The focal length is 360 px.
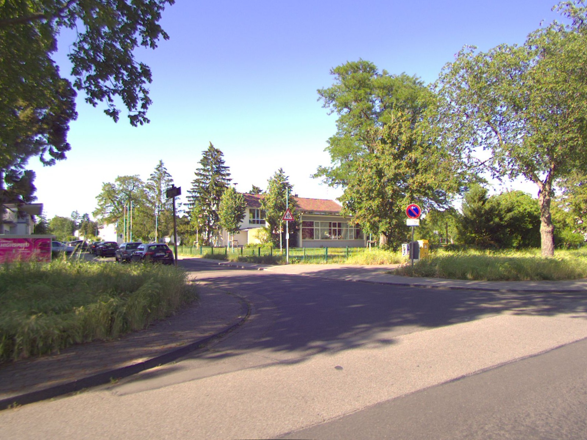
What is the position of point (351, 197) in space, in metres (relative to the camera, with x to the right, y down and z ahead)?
(3.69, -1.40, 23.49)

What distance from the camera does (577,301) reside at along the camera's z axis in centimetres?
859

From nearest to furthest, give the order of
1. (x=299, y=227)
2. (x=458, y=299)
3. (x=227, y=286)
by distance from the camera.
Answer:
(x=458, y=299), (x=227, y=286), (x=299, y=227)

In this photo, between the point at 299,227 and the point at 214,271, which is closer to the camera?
the point at 214,271

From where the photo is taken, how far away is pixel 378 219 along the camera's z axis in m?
22.8

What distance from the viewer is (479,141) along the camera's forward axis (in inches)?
648

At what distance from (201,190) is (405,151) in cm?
4603

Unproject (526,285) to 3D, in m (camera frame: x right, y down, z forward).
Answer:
(7.16, 1.94, 11.46)

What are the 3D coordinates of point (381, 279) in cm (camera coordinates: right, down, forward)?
(316, 207, 1317)

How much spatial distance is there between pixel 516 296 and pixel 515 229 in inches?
1012

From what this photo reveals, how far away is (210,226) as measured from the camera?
62.0m

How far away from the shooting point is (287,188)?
3144 centimetres

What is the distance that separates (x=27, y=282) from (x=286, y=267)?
12725 millimetres

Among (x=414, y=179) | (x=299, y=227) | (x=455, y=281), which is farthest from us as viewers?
(x=299, y=227)

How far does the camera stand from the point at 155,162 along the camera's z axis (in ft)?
200

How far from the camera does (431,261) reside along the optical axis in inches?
573

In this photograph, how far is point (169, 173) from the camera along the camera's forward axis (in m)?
61.4

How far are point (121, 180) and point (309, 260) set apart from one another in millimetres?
65836

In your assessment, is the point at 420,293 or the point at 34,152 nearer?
the point at 420,293

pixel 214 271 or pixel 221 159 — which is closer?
pixel 214 271

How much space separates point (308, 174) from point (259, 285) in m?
29.1

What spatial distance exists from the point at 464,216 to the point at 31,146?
1165 inches

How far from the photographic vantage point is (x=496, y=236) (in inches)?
1206
